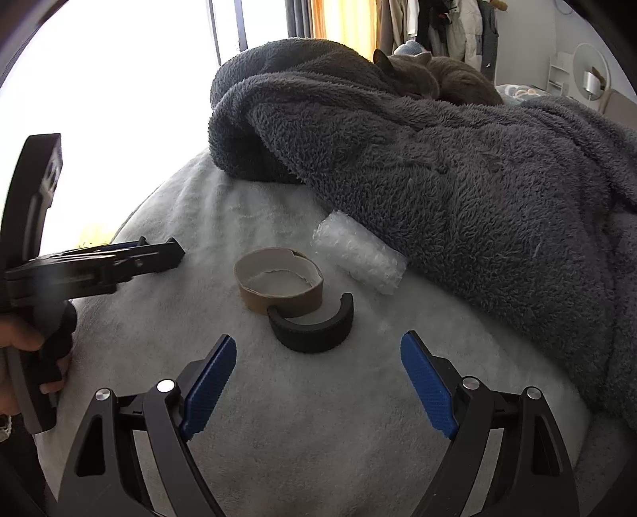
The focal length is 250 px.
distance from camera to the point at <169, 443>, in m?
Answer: roughly 0.043 metres
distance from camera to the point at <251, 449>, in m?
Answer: roughly 0.093 metres
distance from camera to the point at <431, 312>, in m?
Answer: roughly 0.147 metres
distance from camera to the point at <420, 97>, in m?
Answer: roughly 0.264 metres
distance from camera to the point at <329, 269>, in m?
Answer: roughly 0.173 metres
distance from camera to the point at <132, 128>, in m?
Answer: roughly 0.921 metres
